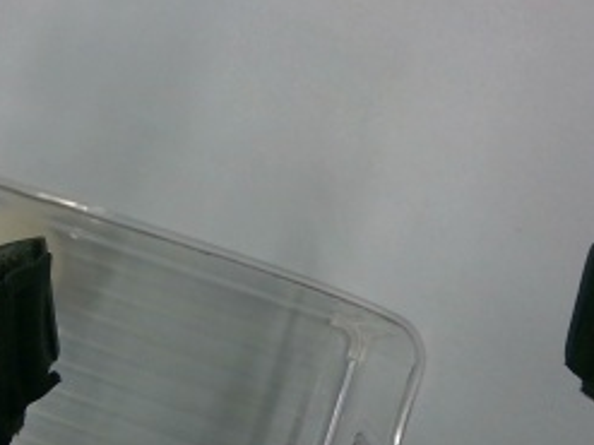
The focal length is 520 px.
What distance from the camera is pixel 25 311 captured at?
7.7cm

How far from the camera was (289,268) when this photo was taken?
20.7cm

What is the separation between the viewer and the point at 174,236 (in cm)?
20.6

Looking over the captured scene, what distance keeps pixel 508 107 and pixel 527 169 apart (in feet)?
0.089

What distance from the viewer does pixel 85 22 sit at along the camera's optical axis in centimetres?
21.5

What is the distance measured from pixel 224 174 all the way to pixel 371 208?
0.199ft

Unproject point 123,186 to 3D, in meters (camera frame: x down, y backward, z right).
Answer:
(-0.014, -0.207, -0.070)

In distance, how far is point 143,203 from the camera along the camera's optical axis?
8.13 inches

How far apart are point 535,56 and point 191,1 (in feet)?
0.480

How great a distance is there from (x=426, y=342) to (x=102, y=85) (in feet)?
0.550

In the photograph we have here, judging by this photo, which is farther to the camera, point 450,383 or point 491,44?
point 491,44

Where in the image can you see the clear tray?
(232,374)

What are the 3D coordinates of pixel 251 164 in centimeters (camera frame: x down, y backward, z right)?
(-2.3, -21.2, -1.9)

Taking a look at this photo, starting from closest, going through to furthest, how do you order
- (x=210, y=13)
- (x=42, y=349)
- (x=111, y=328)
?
(x=42, y=349), (x=111, y=328), (x=210, y=13)

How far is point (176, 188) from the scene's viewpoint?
0.208 m

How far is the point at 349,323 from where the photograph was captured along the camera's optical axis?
0.677ft

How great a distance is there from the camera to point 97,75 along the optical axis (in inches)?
8.36

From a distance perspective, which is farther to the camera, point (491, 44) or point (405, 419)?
point (491, 44)
